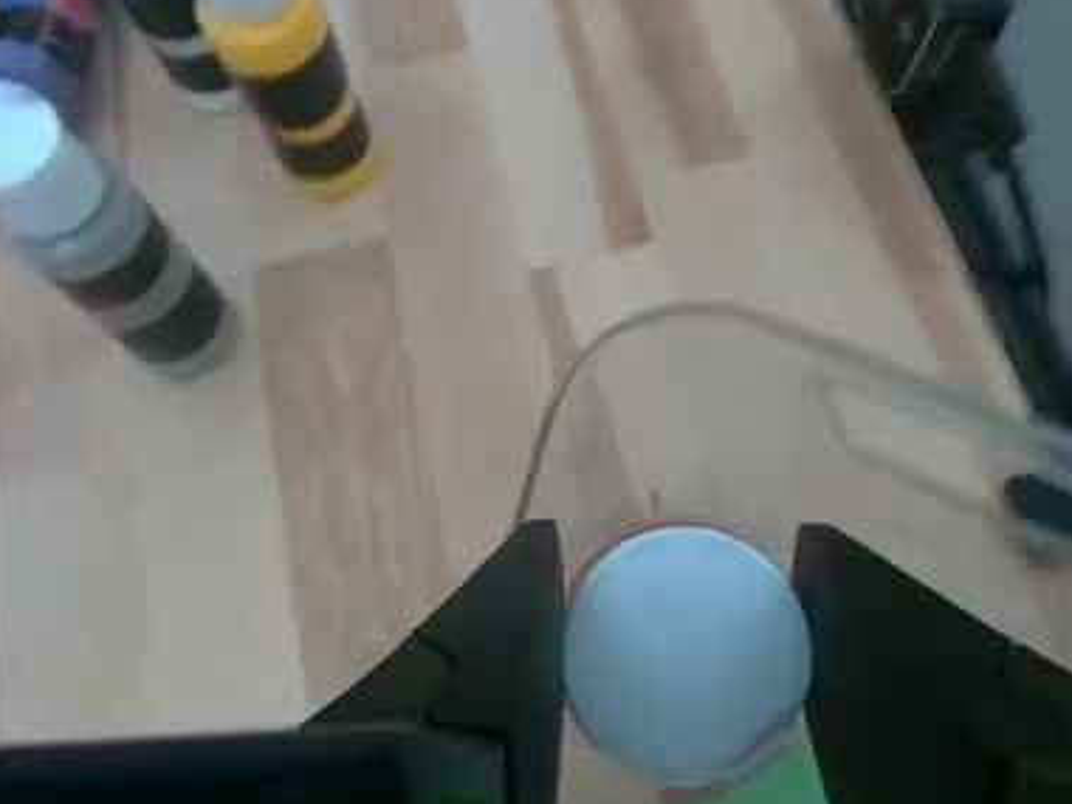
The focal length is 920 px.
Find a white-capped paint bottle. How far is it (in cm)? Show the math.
Location: (684, 655)
Edges: (688, 526), (688, 788)
Span in pixels = 788 - 526 = 262 px
True span: about 2.7 cm
Depth = focal length * true span / span in pixels = 920 * 2.7 / 262 = 9.5 cm
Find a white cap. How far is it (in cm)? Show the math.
Location: (599, 670)
Edges: (688, 526), (688, 788)
Span in pixels = 788 - 526 = 262 px
True span: about 2.7 cm
Depth = focal length * true span / span in pixels = 920 * 2.7 / 262 = 9.5 cm
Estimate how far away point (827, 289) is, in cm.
30.5
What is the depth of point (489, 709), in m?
0.063
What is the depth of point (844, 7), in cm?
35.0
